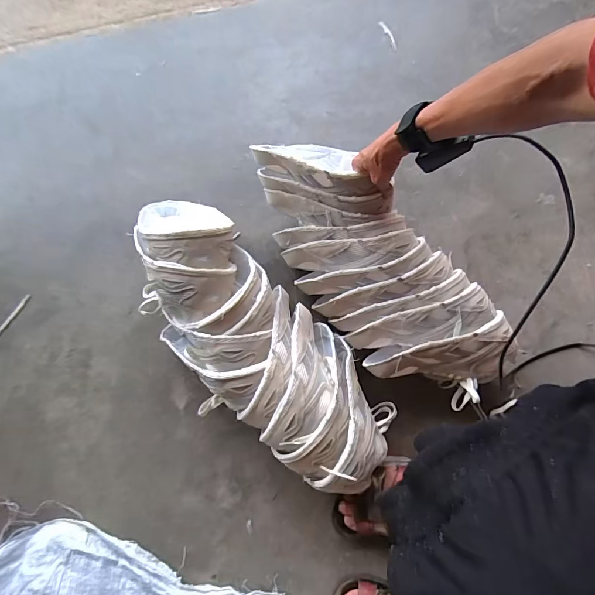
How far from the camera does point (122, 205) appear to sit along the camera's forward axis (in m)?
0.794

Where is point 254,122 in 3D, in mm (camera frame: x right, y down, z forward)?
(-98, -403, 843)

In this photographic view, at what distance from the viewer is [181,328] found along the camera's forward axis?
577mm

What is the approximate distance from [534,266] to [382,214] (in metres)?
0.351

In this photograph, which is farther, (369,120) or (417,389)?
(369,120)

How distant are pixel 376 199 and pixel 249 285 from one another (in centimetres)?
25.0

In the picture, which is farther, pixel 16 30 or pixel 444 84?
pixel 16 30

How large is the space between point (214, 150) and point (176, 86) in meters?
0.193

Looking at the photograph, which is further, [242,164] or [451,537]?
[242,164]

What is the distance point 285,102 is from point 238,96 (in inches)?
4.44

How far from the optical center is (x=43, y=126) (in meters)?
0.838

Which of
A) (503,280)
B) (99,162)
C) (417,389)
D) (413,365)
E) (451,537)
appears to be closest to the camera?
(451,537)

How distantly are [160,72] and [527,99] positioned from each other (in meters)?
0.844

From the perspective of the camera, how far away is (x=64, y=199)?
79.6 centimetres

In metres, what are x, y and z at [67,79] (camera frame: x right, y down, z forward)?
(-0.535, -0.507, 0.858)

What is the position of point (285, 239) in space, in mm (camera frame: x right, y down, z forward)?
(-22, -111, 696)

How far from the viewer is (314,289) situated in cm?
67.0

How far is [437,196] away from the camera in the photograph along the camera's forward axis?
0.788 m

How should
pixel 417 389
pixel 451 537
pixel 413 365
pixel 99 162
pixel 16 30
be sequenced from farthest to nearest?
1. pixel 16 30
2. pixel 99 162
3. pixel 417 389
4. pixel 413 365
5. pixel 451 537

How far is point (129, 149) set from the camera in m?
0.829

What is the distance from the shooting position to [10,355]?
2.324 ft

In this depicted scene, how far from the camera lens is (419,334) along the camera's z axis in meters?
0.599

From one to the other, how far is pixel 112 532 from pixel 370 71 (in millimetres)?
1076
